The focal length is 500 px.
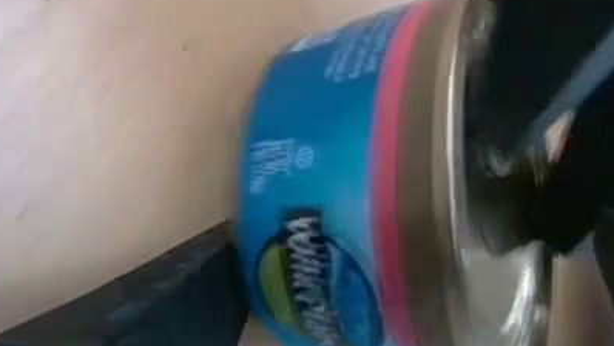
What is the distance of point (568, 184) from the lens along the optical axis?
0.409ft

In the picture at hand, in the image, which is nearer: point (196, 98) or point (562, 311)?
point (196, 98)

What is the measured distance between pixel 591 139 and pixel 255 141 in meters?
0.091

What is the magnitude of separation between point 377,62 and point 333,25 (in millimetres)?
50

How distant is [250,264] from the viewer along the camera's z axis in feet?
0.327

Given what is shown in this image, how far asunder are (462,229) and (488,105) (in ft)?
0.082

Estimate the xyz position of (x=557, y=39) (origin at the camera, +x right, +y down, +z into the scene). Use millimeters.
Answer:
(43, -23, 80)

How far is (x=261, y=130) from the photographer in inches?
4.00

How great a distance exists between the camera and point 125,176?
3.78 inches

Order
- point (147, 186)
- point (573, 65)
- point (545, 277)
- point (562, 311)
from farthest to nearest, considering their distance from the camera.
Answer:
point (562, 311) > point (545, 277) > point (147, 186) > point (573, 65)

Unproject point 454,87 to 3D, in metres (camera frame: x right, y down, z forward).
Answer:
(0.024, -0.014, 0.078)

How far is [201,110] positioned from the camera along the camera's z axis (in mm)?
107

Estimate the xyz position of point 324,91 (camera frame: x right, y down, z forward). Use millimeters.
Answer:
(4, -15, 94)

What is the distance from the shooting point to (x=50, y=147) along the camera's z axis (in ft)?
0.289

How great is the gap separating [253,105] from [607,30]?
0.069 m

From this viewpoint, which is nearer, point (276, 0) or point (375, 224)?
point (375, 224)

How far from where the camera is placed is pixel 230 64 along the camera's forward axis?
0.112m

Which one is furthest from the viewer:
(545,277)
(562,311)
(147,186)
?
(562,311)

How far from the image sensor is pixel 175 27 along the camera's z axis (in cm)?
10.4

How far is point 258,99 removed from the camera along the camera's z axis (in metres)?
0.109

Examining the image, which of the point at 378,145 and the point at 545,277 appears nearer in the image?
the point at 378,145

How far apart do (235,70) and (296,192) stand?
36 millimetres

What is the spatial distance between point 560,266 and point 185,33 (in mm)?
206
